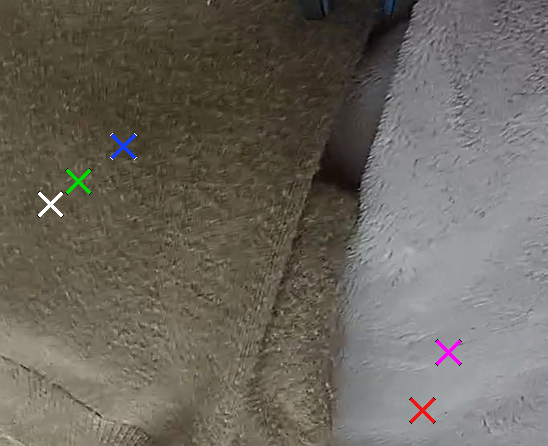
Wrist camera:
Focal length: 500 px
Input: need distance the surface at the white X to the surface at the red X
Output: 5.1in
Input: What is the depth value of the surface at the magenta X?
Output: 5.2in
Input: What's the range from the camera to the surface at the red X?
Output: 5.6in
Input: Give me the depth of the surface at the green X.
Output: 5.4in
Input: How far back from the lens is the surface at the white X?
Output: 5.7in
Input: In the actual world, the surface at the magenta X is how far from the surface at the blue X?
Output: 4.2in
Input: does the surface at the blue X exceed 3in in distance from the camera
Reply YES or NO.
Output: YES
